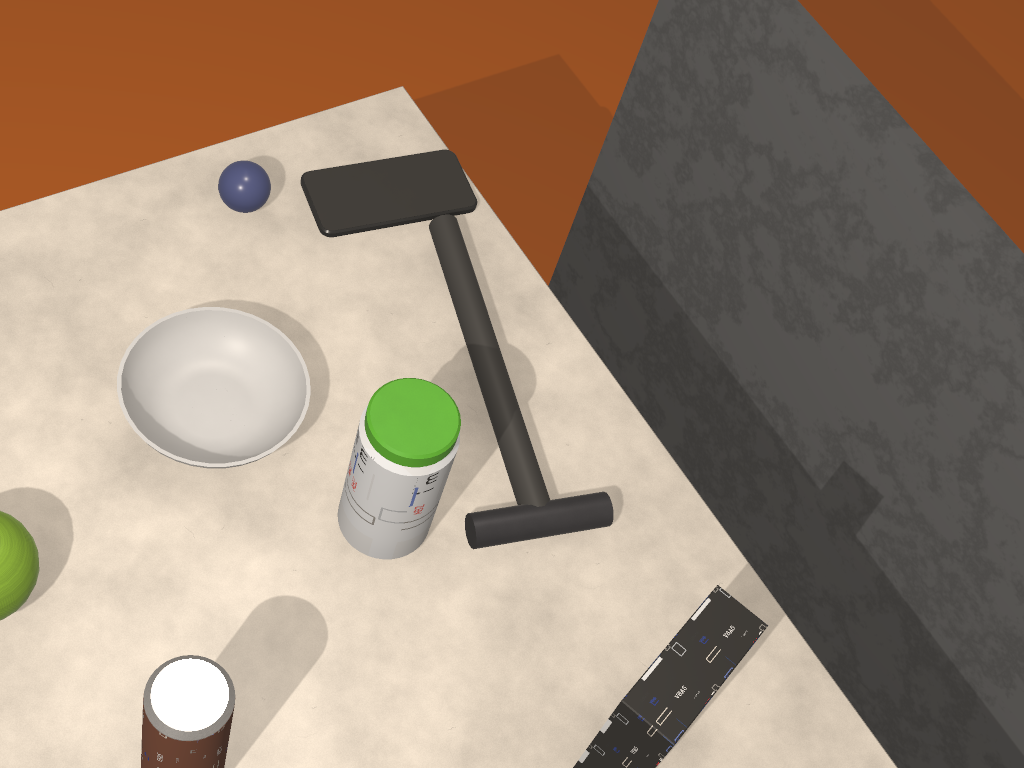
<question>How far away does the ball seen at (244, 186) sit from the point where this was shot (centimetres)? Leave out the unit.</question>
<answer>123.0</answer>
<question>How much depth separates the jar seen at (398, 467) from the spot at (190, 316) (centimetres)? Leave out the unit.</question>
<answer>15.2</answer>
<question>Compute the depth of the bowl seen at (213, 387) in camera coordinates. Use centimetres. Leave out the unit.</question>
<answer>116.1</answer>
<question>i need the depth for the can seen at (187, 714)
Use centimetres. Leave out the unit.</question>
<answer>88.5</answer>
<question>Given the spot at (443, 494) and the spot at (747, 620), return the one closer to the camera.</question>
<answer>spot at (747, 620)</answer>
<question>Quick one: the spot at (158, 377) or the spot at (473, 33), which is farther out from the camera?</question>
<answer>spot at (473, 33)</answer>
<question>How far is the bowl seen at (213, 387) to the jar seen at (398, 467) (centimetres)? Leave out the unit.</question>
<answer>22.2</answer>
